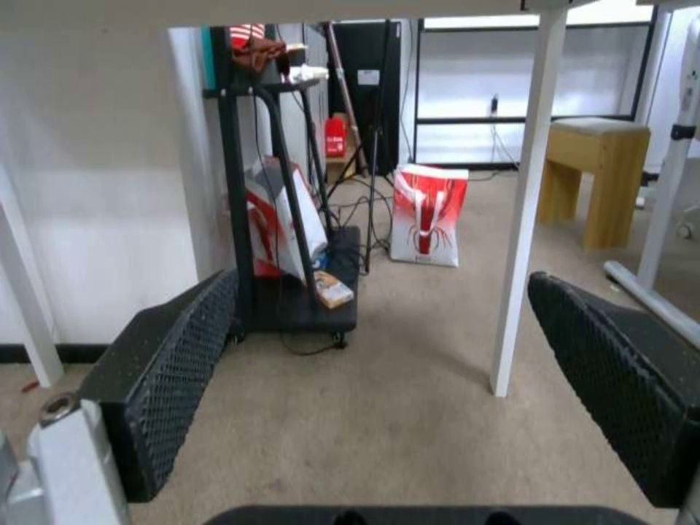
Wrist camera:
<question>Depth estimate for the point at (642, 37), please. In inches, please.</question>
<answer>About 101.1 inches.</answer>
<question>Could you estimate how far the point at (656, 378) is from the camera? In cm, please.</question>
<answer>About 7.3 centimetres.</answer>
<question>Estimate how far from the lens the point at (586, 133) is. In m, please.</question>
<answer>About 1.592 metres.</answer>
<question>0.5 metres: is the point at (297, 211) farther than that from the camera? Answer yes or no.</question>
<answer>Yes.</answer>
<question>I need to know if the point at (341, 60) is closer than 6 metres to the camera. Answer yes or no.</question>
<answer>Yes.</answer>
